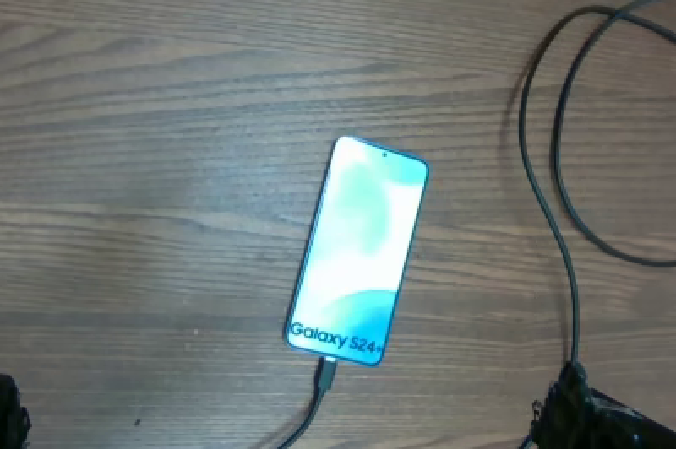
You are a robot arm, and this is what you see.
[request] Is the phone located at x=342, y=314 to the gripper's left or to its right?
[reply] Right.
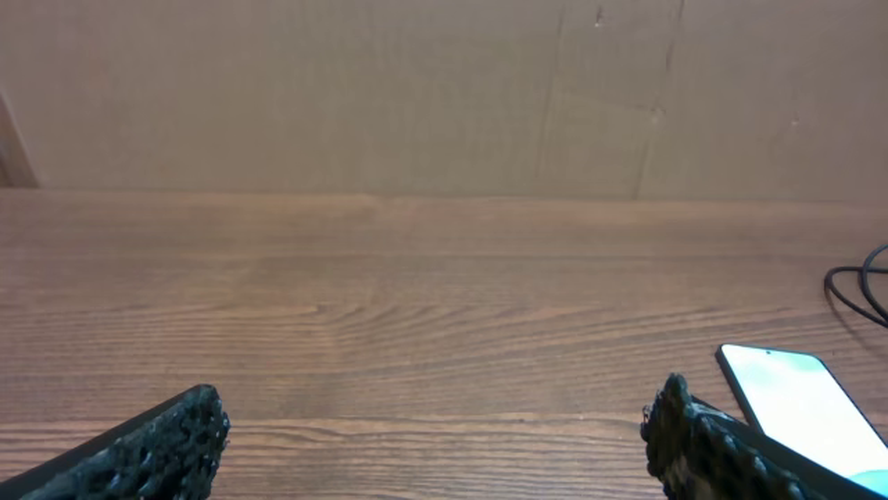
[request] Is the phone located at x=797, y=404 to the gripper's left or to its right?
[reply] Right.
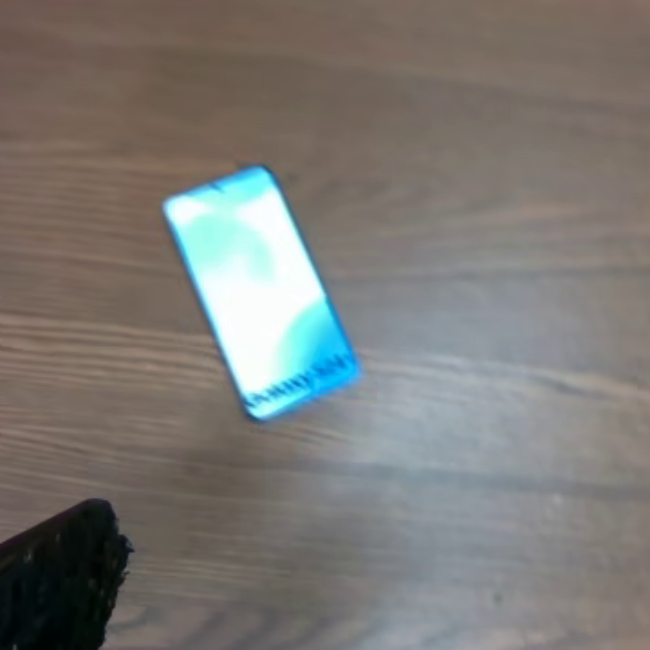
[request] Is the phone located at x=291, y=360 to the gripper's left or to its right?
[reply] Left.
